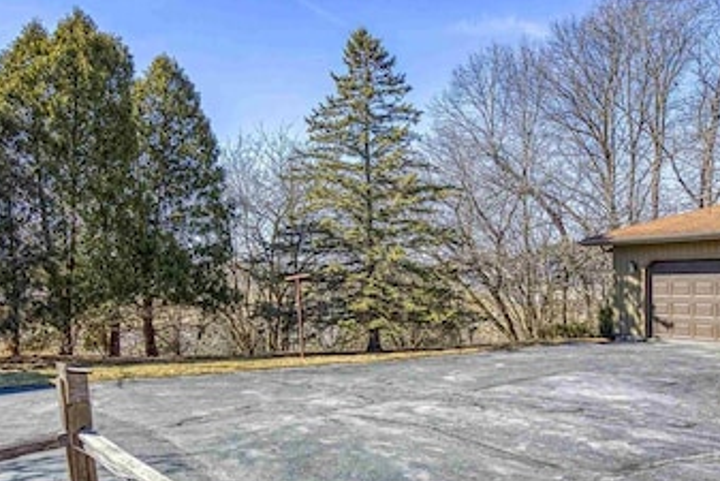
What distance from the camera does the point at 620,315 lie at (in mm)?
16304

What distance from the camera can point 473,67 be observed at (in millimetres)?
23693

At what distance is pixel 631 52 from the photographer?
906 inches

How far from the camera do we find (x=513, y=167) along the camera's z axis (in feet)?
74.2

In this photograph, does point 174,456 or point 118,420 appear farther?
point 118,420

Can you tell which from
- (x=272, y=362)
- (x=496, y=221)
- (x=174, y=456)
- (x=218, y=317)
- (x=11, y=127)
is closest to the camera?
(x=174, y=456)

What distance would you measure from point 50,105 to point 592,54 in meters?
16.9

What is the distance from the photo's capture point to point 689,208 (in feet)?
74.3

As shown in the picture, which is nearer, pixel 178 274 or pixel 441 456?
pixel 441 456

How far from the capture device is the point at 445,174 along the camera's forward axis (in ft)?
73.9

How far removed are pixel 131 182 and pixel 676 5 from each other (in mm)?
12502

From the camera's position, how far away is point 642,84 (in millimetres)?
23015

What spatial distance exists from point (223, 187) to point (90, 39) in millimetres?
4738

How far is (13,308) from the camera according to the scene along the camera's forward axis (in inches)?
594

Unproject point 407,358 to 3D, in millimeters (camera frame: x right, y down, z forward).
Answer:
(957, 2481, 13787)

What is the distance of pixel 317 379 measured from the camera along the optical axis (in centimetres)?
1040

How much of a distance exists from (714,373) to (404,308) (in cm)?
863

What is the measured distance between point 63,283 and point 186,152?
15.1 ft

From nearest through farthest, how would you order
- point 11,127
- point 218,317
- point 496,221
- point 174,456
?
point 174,456
point 11,127
point 218,317
point 496,221

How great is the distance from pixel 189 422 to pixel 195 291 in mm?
9837

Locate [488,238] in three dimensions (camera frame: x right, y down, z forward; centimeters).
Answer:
(411, 1, 2221)

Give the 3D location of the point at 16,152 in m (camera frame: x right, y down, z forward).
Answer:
(-8.31, -2.09, 15.70)

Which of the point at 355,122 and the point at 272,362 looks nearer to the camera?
the point at 272,362
